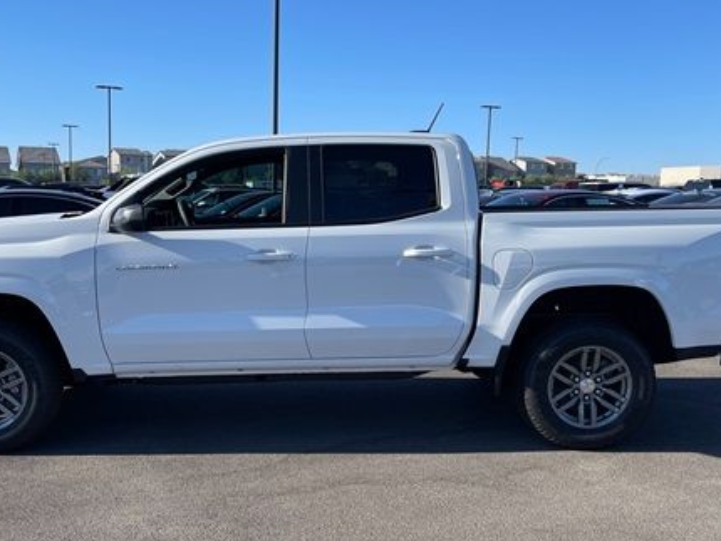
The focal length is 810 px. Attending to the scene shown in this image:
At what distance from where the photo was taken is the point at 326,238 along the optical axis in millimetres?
5070

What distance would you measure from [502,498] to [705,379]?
152 inches

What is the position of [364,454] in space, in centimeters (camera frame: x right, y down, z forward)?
(3, 118, 516)

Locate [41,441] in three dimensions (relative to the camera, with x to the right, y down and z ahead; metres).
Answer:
(-2.14, 1.14, 5.27)

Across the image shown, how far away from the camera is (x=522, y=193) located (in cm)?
1778

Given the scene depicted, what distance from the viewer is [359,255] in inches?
199

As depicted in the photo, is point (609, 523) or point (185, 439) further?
point (185, 439)

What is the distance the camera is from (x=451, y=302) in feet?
17.0

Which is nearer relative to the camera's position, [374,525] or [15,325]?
[374,525]

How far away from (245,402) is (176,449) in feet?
4.03

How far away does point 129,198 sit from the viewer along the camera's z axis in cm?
505

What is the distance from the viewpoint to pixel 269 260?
5.00m

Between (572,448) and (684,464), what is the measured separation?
66 centimetres

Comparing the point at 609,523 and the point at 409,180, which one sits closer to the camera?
the point at 609,523

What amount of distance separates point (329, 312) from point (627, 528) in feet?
6.82

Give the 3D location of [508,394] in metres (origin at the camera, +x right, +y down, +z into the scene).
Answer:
(1.18, 0.99, 6.55)

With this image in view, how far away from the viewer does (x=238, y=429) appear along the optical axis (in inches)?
222

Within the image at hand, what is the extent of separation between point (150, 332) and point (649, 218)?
3257mm

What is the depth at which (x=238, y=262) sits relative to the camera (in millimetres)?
4985

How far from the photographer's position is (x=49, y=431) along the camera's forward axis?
5.51 meters

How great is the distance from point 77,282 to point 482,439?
2847mm
